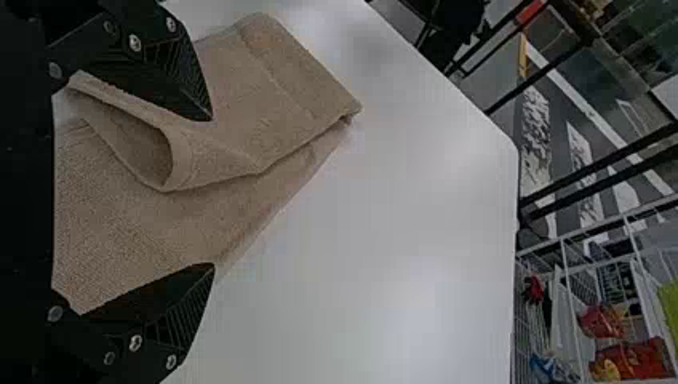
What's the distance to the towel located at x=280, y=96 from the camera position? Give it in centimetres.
Estimated at 41.5 centimetres.
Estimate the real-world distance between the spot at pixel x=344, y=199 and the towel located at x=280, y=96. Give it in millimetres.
About 144 millimetres, straight-line.
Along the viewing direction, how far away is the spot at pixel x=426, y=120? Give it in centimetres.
Around 59.2 centimetres.
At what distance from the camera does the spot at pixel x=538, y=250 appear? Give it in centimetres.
Estimated at 185.9 centimetres.
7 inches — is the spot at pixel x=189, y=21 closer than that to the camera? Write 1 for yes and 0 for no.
0
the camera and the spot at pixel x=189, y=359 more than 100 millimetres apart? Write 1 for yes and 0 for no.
1
